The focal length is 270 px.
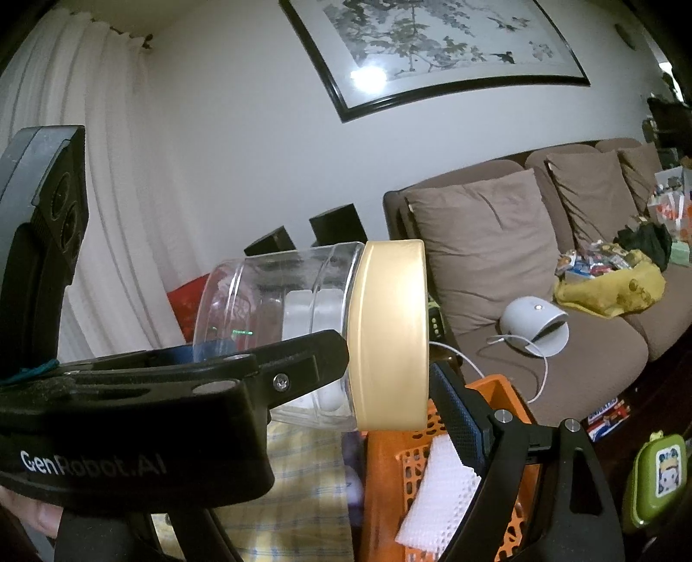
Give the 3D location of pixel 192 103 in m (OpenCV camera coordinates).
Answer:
(-0.783, -0.983, 1.010)

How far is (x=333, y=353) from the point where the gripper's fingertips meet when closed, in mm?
41

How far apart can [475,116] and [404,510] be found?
4.639 ft

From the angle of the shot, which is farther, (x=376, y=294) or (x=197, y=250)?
(x=197, y=250)

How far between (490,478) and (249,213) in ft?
4.208

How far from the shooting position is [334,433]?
373 millimetres

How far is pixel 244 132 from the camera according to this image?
1060 mm

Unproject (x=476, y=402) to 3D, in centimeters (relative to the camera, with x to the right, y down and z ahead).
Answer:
(4.8, 4.1, 7.8)

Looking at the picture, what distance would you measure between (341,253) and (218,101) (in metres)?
1.424

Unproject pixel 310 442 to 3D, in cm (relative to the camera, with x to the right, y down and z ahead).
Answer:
(-4.5, 24.7, 37.0)

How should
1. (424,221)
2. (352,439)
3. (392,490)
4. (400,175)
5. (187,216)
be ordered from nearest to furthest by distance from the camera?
(392,490)
(352,439)
(424,221)
(400,175)
(187,216)

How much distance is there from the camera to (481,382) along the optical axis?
37.1 cm

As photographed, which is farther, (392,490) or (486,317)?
(486,317)

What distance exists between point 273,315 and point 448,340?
18.86 inches

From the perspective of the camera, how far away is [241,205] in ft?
3.822

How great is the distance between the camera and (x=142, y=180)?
0.900 metres

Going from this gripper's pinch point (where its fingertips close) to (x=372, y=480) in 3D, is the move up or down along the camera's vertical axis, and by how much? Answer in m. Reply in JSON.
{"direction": "down", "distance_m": 0.231}

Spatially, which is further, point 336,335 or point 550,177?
point 550,177

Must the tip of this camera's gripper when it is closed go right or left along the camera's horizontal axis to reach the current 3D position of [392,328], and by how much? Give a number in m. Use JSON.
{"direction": "right", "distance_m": 0.020}

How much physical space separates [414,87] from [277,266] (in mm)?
1261

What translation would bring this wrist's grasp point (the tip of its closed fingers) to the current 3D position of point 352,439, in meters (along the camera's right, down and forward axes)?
(0.020, 0.207, 0.247)

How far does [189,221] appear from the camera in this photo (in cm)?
118.3

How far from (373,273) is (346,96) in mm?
1214

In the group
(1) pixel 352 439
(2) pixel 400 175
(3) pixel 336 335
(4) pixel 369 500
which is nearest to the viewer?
(3) pixel 336 335

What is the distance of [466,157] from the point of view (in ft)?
3.300

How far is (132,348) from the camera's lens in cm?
64.2

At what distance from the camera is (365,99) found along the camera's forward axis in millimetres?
976
